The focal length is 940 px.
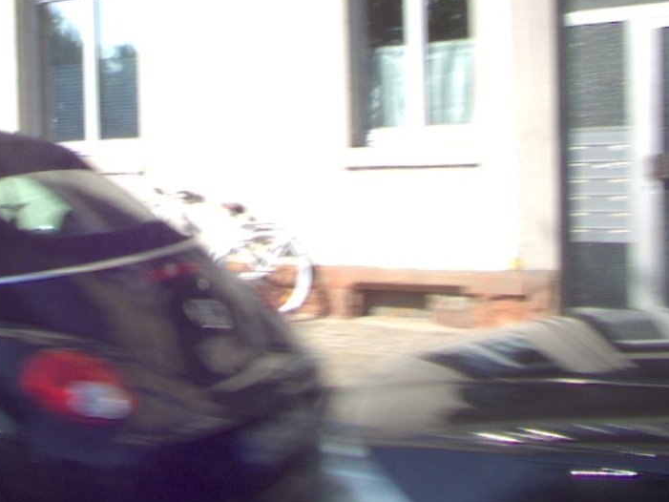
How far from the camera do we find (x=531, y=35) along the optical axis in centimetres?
667

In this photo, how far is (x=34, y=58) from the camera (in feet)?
27.7

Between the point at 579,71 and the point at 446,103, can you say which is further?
the point at 446,103

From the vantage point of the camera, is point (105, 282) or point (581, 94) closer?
point (105, 282)

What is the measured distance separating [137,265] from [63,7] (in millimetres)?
6001

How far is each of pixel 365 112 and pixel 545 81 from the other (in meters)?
1.36

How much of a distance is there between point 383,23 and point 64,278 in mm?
7408

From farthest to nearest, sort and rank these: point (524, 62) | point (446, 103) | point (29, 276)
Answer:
point (446, 103)
point (524, 62)
point (29, 276)

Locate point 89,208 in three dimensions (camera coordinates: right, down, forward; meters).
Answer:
(-0.84, -0.13, 3.11)

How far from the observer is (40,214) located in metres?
3.03

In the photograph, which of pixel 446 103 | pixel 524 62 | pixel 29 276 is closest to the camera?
pixel 29 276

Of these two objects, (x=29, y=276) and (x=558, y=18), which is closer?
(x=29, y=276)

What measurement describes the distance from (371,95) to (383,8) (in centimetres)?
267

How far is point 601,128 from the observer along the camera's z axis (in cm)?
682

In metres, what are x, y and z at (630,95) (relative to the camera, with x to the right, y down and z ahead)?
(1.92, -1.01, 6.72)

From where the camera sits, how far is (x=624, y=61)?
21.9ft

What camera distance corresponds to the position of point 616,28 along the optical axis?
669 centimetres

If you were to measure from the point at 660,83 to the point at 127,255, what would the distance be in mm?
4648

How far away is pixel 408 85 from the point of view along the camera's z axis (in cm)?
732

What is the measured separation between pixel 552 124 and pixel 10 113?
472cm

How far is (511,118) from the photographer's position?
265 inches

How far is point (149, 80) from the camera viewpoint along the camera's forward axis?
7713 mm

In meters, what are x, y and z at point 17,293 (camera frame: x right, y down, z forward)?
(-0.93, 0.13, 2.65)
